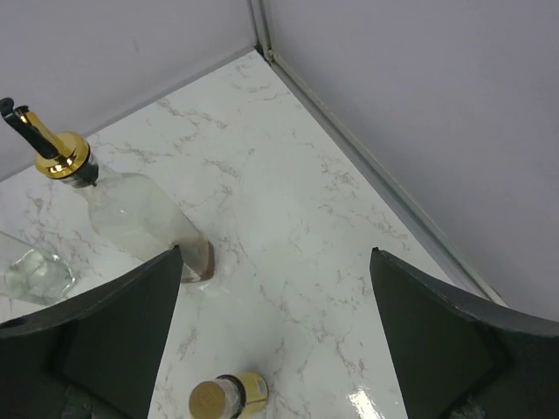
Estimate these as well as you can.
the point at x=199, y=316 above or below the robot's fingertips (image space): below
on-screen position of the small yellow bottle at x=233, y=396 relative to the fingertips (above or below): below
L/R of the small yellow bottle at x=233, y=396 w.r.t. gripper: left
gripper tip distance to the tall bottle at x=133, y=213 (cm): 18
